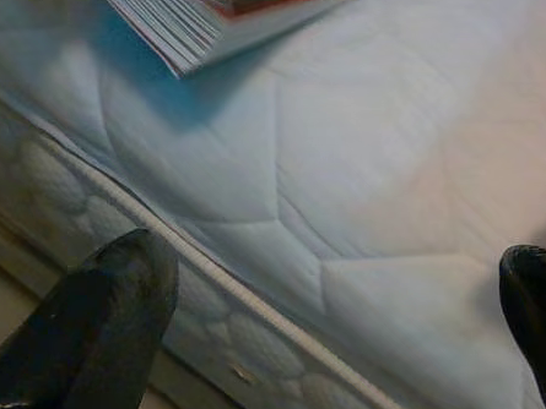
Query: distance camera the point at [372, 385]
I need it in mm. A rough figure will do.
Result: 330 mm
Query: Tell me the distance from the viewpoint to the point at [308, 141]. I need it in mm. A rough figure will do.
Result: 307 mm
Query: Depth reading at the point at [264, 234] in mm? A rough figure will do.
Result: 314 mm
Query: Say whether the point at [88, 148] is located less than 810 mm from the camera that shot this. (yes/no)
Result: yes
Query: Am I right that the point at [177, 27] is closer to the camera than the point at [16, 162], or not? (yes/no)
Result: yes
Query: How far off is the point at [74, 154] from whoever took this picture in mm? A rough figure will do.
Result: 372 mm
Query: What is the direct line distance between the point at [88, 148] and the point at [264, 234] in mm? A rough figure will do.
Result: 141 mm
